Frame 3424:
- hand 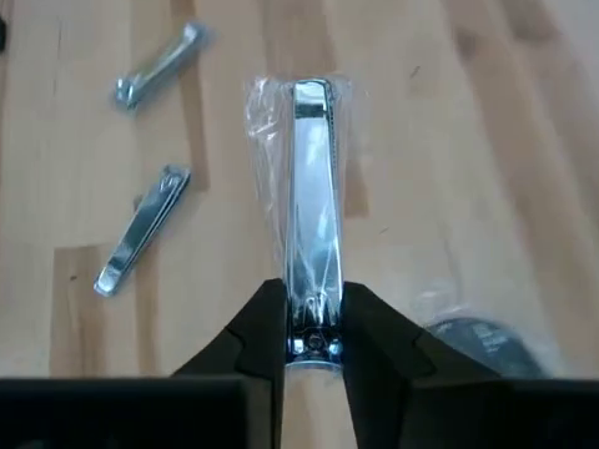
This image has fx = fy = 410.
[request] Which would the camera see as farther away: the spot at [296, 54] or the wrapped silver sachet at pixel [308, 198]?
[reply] The spot at [296, 54].
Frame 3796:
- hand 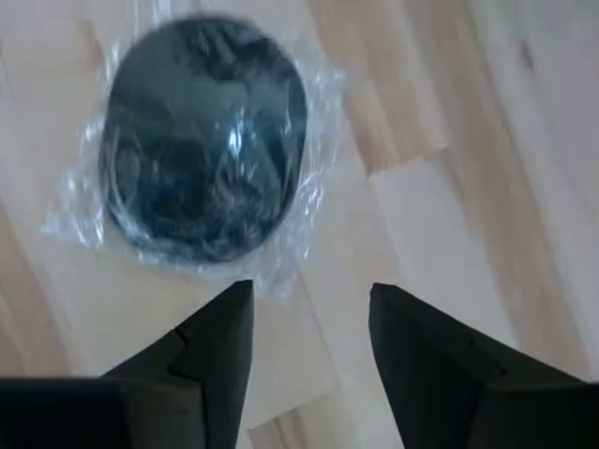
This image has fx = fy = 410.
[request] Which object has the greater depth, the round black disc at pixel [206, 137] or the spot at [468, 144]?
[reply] The spot at [468, 144].
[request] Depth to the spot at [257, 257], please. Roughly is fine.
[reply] 166 mm.
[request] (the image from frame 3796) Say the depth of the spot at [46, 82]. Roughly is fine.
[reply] 146 mm.
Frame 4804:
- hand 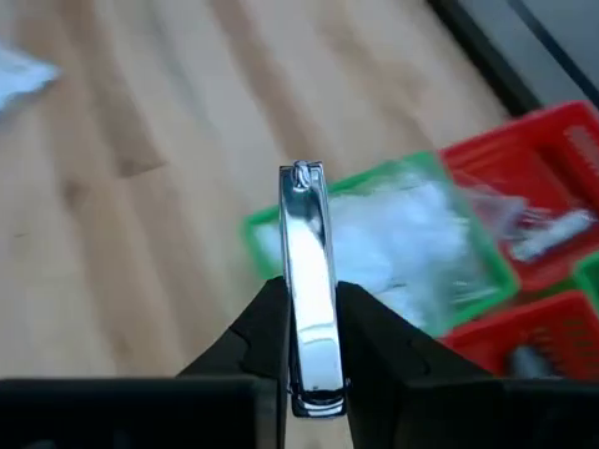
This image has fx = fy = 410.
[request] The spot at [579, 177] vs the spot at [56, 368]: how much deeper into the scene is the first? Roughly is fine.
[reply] 112 mm.
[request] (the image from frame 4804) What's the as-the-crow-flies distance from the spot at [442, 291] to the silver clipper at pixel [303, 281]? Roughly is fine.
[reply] 172 mm.
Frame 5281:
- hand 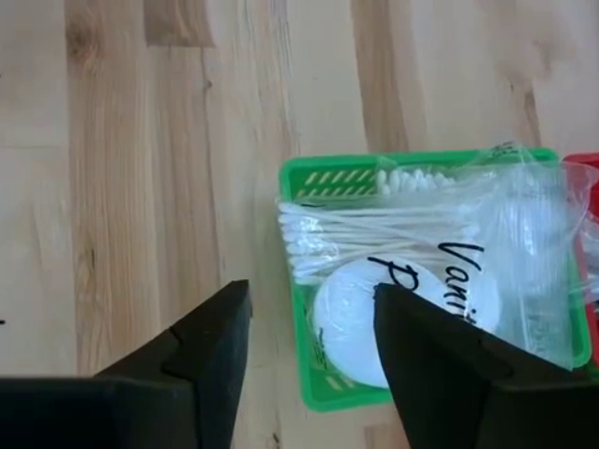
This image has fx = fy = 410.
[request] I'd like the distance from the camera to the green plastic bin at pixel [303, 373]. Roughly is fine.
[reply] 177 mm.
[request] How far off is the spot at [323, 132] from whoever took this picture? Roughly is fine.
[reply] 255 mm.
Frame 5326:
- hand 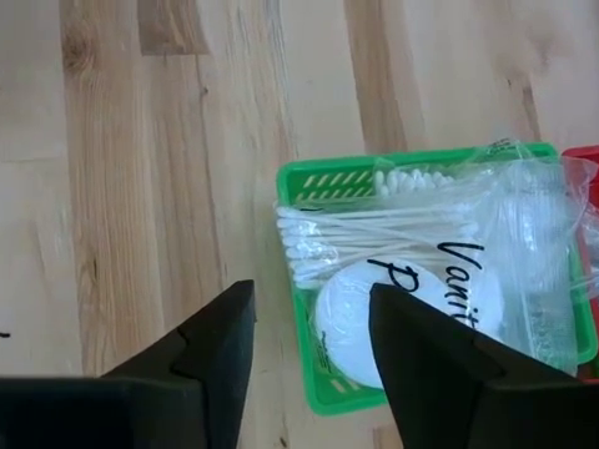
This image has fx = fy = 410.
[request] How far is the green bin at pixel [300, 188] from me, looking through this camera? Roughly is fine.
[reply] 191 mm.
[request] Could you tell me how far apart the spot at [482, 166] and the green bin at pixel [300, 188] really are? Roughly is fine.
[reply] 84 mm.
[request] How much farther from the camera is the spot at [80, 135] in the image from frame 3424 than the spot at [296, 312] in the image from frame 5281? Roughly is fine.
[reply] 56 mm.
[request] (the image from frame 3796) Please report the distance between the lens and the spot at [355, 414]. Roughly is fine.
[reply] 175 mm.
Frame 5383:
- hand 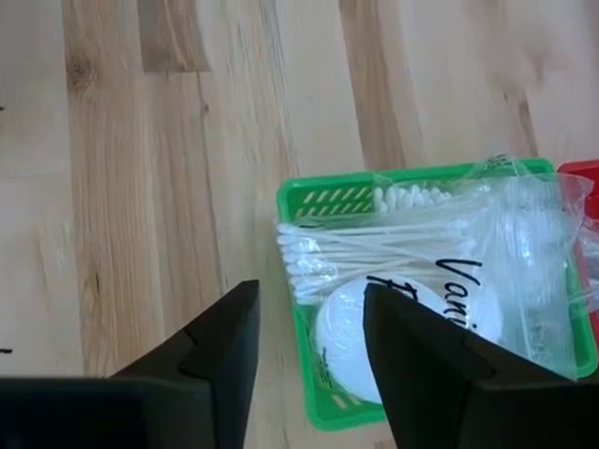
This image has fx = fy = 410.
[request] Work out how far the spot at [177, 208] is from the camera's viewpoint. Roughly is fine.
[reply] 232 mm.
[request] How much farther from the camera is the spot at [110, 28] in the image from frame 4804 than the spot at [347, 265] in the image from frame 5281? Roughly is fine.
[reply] 197 mm.
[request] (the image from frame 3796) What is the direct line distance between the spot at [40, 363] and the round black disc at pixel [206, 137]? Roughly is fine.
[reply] 103 mm.
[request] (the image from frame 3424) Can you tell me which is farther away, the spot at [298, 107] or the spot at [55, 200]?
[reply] The spot at [55, 200].
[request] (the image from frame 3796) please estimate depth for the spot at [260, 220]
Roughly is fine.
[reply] 159 mm.
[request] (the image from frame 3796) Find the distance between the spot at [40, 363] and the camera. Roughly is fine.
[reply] 142 mm.
